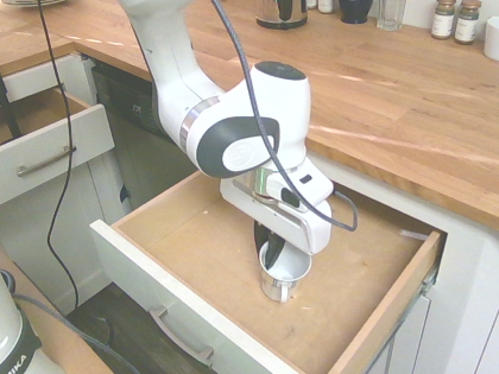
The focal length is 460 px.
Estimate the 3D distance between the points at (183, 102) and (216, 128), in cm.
7.9
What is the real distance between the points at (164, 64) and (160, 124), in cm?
8.6
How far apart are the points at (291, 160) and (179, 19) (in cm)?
23.1
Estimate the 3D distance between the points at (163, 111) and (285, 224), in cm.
23.6
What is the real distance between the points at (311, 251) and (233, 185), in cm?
16.5
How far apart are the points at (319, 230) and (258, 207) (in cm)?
11.1
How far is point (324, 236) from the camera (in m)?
0.646
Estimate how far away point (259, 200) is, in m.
0.695
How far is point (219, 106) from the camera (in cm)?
55.4
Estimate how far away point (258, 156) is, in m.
0.564
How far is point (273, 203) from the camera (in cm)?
67.4
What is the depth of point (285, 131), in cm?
59.3
